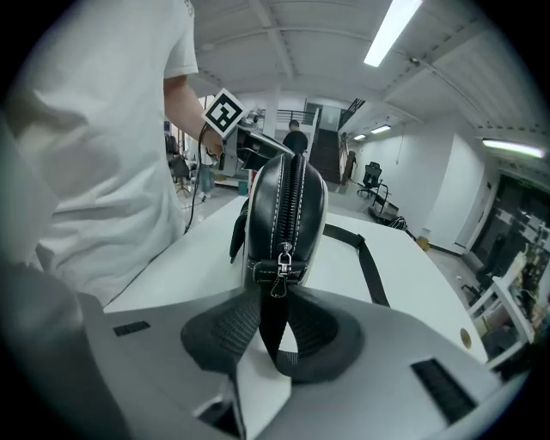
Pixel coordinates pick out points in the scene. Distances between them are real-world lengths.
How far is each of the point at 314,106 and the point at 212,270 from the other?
6.856 m

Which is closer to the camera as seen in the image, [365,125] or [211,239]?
[211,239]

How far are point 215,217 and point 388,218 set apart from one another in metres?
3.285

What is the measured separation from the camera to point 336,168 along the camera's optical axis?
4697mm

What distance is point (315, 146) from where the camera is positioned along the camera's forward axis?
476.0cm

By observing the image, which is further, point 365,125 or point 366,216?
point 365,125

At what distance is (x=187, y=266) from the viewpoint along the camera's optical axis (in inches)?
8.67

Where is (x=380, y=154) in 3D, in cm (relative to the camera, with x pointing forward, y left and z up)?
(355.9, -381.7, 249.7)

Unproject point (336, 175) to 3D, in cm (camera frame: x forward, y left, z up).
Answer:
(469.4, -247.5, 190.3)

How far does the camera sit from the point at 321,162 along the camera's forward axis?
4.749m

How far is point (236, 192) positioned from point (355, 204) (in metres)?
3.114

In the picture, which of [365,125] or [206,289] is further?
[365,125]

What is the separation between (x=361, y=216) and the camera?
8.710ft

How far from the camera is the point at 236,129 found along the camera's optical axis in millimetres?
196

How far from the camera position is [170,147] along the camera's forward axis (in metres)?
4.081

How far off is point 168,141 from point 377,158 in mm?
8264

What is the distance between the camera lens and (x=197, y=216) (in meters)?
2.104
